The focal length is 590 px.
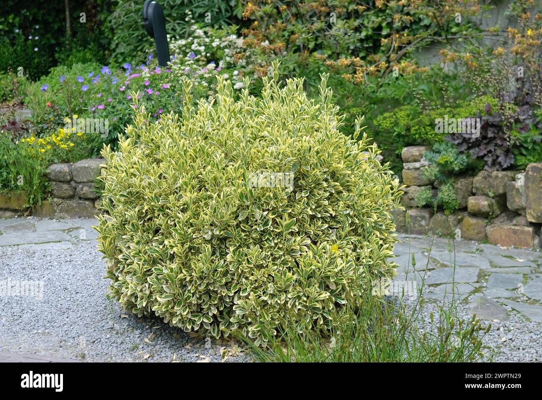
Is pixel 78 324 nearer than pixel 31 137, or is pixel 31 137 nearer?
pixel 78 324

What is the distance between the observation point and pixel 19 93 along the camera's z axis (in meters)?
8.85

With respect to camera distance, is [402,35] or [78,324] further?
[402,35]

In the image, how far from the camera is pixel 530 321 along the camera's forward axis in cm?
378

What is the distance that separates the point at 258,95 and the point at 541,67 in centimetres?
326

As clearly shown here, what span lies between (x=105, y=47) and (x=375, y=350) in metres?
9.94

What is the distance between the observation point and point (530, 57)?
19.8 ft

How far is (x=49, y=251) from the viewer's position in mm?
5250

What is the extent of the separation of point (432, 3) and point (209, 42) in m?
3.12

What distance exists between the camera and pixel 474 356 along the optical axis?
2.82m

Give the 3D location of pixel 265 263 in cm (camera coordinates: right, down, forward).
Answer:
(-3, 35, 330)

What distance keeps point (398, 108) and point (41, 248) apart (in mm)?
3841

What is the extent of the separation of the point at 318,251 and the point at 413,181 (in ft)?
9.41

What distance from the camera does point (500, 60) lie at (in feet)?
21.8

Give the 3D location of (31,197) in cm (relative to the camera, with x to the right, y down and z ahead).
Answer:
(-259, -3, 637)

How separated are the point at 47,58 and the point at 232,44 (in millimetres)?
4670

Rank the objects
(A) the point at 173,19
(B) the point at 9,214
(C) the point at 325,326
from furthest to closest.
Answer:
(A) the point at 173,19 → (B) the point at 9,214 → (C) the point at 325,326

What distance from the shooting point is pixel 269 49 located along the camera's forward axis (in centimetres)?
758

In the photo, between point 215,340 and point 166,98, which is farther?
point 166,98

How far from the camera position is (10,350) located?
338 centimetres

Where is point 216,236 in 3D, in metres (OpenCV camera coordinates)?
(-0.31, 0.20, 3.31)

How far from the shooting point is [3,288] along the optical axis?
4.39 m

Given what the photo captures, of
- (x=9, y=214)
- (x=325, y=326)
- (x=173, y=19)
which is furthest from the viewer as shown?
(x=173, y=19)
